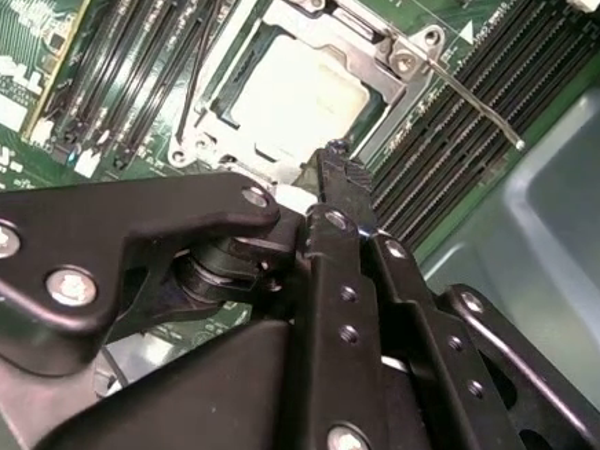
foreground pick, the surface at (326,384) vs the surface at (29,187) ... the surface at (326,384)
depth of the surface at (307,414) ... 6.8 centimetres
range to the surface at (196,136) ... 21.4 centimetres
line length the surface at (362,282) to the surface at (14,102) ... 17.5 centimetres
